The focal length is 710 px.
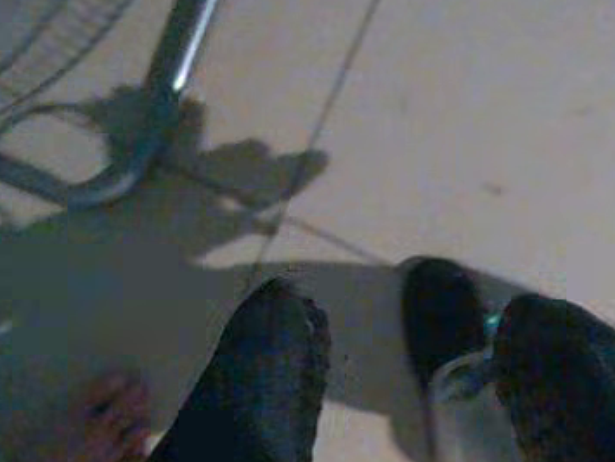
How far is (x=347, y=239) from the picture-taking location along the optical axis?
24.46 inches

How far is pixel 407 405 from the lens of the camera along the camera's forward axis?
24.15 inches

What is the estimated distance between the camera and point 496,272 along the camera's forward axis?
602mm

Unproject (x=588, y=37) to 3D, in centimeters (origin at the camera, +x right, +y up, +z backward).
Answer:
(23.5, 16.2, -58.3)

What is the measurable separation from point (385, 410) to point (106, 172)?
1.074ft

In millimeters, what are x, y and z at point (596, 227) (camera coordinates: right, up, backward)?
(247, 3, -585)

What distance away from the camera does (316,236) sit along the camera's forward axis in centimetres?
62.5

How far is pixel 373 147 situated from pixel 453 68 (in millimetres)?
96

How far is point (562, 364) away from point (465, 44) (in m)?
0.563

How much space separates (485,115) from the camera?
1.963 feet

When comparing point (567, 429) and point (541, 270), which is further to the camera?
point (541, 270)

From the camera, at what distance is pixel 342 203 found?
0.622m

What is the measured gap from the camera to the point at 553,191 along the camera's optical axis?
59.0cm

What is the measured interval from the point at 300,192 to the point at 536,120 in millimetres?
212

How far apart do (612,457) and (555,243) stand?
561mm

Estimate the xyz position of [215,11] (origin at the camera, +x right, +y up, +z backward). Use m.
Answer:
(-0.079, 0.190, -0.626)

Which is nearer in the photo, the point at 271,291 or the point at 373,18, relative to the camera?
the point at 271,291

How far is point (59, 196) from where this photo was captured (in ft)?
2.125

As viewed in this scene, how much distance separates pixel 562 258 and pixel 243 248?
27.9cm

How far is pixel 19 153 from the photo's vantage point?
64.5 centimetres
